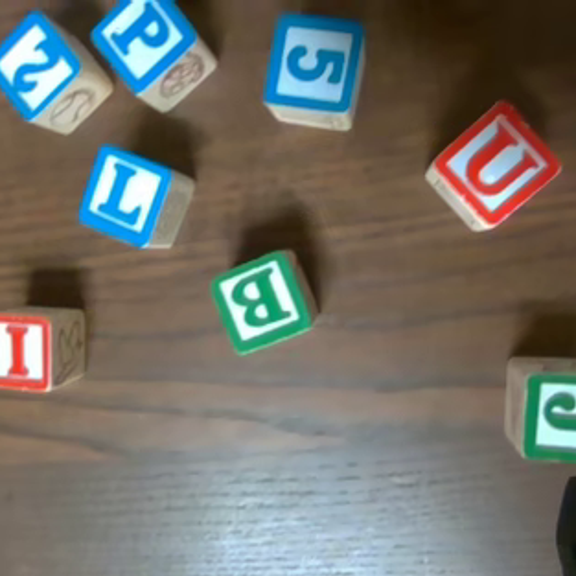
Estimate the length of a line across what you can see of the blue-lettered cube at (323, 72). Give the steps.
Real size ≈ 3.2 cm
Opposite edges: (269, 64), (362, 78)
Apparent size = √((362 − 269)² + (78 − 64)²) = 94 px
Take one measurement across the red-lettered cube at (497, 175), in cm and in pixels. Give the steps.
Real size ≈ 3.0 cm
Opposite edges: (461, 134), (523, 203)
Apparent size = √((523 − 461)² + (203 − 134)²) = 93 px
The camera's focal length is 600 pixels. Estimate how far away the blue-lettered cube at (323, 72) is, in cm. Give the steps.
Distance from the camera = focal length × real size ÷ apparent size = 600 × 3.2 ÷ 94 = 20.4 cm
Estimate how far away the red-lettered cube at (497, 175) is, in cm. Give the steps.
Distance from the camera = focal length × real size ÷ apparent size = 600 × 3.0 ÷ 93 = 19.4 cm
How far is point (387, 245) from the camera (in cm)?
23.3
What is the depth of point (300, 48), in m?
0.201
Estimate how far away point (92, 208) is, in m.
0.222
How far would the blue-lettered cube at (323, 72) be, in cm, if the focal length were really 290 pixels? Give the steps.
Distance from the camera = focal length × real size ÷ apparent size = 290 × 3.2 ÷ 94 = 9.9 cm
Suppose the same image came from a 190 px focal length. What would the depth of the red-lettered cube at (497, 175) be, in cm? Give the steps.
Distance from the camera = focal length × real size ÷ apparent size = 190 × 3.0 ÷ 93 = 6.1 cm
